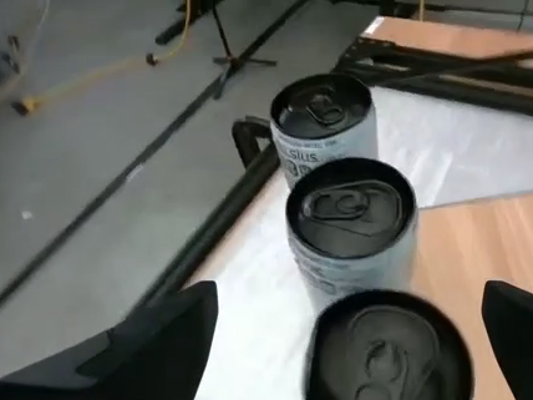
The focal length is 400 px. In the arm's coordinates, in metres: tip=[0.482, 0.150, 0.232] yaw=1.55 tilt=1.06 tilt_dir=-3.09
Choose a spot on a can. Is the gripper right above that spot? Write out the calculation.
Can: pixel (323, 106)
Where the gripper would land: (352, 346)
Offset right in the picture ≈ -0.006 m
Offset up in the picture ≈ 0.128 m
Picture right, in the arm's axes = (cos(yaw), sin(yaw)) = (cos(1.55), sin(1.55)) = (0.021, 1.000)
Picture up, in the arm's axes = (-sin(yaw), cos(yaw)) = (-1.000, 0.021)
Move = offset right × picture right + offset up × picture up = -0.006 × (0.021, 1.000) + 0.128 × (-1.000, 0.021) = (-0.128, -0.003) m
New position = tip + move = (0.482, 0.150) + (-0.128, -0.003) = (0.354, 0.147) m
Length of the move = √((-0.128)² + (-0.003)²) = 0.128 m
Lined up (within 0.02 m)? 0.128 ≥ 0.02, so no
